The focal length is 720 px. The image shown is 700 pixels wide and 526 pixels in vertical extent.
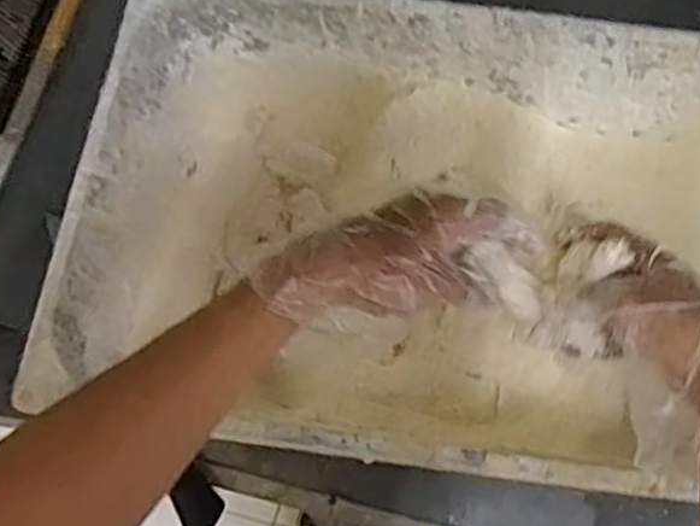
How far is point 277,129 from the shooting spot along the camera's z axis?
0.66 metres

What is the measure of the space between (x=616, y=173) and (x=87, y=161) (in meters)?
0.42

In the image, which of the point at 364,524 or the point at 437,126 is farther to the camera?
the point at 364,524

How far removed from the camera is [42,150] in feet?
2.19

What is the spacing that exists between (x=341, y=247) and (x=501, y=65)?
0.26 m

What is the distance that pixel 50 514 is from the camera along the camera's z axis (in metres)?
0.33

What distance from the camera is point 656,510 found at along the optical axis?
0.53 m

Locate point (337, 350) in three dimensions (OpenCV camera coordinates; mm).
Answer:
(-5, 68, 564)

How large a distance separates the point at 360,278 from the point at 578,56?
274mm

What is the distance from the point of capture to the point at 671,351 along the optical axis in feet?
1.20

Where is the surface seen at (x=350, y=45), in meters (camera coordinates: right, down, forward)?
(0.005, -0.173, 0.587)

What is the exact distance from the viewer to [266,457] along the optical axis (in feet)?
1.97

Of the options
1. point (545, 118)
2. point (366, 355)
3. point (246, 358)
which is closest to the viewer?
point (246, 358)

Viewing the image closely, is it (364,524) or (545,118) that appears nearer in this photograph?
(545,118)

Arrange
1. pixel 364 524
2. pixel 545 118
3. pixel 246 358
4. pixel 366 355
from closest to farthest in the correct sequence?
1. pixel 246 358
2. pixel 366 355
3. pixel 545 118
4. pixel 364 524

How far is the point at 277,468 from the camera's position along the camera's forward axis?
0.60m

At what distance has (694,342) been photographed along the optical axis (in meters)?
0.36

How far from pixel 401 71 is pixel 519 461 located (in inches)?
13.06

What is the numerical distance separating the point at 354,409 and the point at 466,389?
3.58 inches

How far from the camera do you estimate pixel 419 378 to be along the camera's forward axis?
21.94 inches

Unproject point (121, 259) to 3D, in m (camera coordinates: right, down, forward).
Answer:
(-0.163, -0.002, 0.574)

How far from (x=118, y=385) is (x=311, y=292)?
9.8cm

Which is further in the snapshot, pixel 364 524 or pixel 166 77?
pixel 364 524
